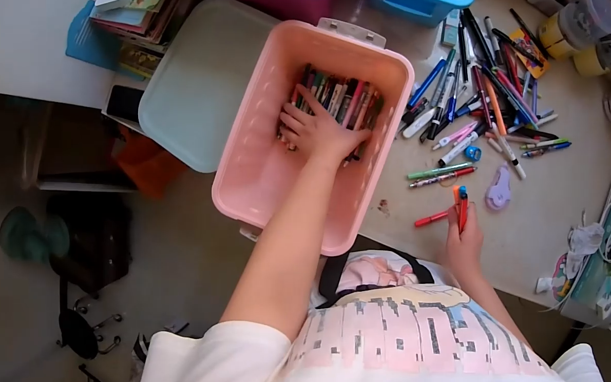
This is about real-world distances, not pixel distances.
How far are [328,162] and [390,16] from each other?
0.339 metres

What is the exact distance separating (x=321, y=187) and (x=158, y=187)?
1040 mm

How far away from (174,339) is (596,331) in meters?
1.828

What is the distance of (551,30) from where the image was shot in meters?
0.447

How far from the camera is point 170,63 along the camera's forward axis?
0.554 meters

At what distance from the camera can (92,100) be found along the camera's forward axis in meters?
0.607

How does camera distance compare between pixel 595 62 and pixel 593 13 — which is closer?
pixel 593 13

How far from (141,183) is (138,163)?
3.67 inches

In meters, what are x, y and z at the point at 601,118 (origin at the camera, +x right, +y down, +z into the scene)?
(0.717, -0.173, 0.500)

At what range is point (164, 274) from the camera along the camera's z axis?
1490 mm

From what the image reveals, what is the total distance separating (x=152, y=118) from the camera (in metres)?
0.564

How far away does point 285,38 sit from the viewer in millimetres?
443

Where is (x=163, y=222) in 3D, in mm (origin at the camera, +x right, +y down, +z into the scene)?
(-701, 156, 1440)

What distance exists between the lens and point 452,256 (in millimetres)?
470

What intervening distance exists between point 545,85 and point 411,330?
62.4cm

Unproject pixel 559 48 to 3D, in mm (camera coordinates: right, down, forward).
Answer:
(531, -302, 454)

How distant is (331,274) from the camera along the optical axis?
0.461 m

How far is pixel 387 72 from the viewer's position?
45.6 cm

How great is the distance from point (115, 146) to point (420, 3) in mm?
1202
